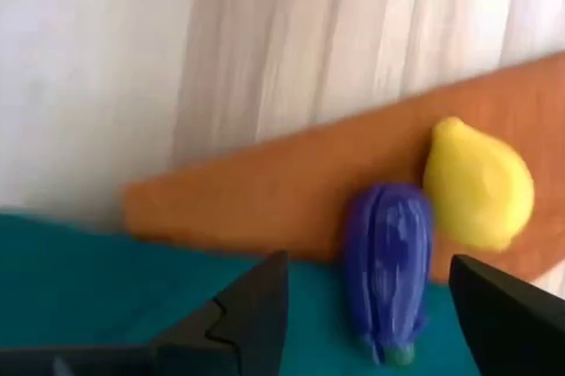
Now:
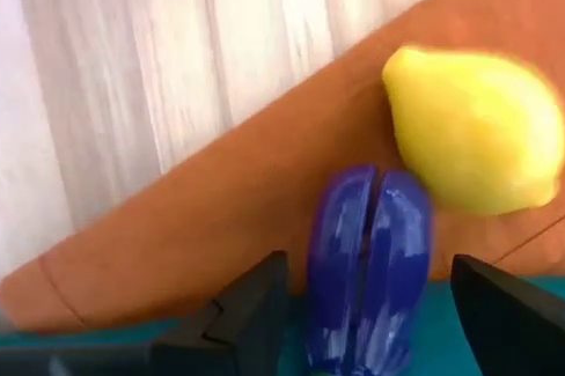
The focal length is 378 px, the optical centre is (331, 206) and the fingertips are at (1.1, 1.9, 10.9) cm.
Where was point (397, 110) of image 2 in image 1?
[434, 158]
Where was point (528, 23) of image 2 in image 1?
[521, 124]
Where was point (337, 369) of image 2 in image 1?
[367, 334]
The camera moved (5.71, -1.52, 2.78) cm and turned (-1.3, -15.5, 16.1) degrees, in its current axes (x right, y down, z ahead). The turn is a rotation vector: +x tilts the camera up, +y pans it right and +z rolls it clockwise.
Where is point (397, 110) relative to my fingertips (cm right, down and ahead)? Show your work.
Same point in image 1: (434, 158)
Lens distortion: small
Without the rotation = (434, 158) rotated by (1.3, 15.5, -16.1) degrees = (533, 98)
Disparity in x = 533 - 397 = 136 px
Pixels from centre = 533 - 331 = 202 px
Depth = (focal length * move right - pixels from centre * move ahead) / disparity = (378 * 5.71 - 202 * 2.78) / 136 = (2158.38 - 561.56) / 136 = 1596.82 / 136 = 11.7 cm
Right of the camera = (x - centre x) * depth / focal length = (397 - 331) * 11.7 / 378 = 2.0 cm
Down from the camera = (y - centre y) * depth / focal length = (110 - 206) * 11.7 / 378 = -3.0 cm
From the fingertips = (right, down, depth) - fingertips = (2.0, -3.0, 11.7) - (1.1, 1.9, 10.9) = (0.9, -4.9, 0.8) cm
Between the fingers? no
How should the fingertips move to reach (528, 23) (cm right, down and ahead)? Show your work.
Same point in image 1: (521, 124)
Lens distortion: small
Without the rotation = (521, 124) rotated by (1.3, 15.5, -16.1) degrees = (633, 23)
Disparity in x = 633 - 528 = 105 px
Pixels from centre = 633 - 331 = 302 px
Depth = (focal length * move right - pixels from centre * move ahead) / disparity = (378 * 5.71 - 302 * 2.78) / 105 = (2158.38 - 839.56) / 105 = 1318.82 / 105 = 12.6 cm
Right of the camera: about 6.7 cm
Down from the camera: about -6.2 cm
From the fingertips = (right, down, depth) - fingertips = (6.7, -6.2, 12.6) - (1.1, 1.9, 10.9) = (5.6, -8.1, 1.7) cm
Between the fingers? no
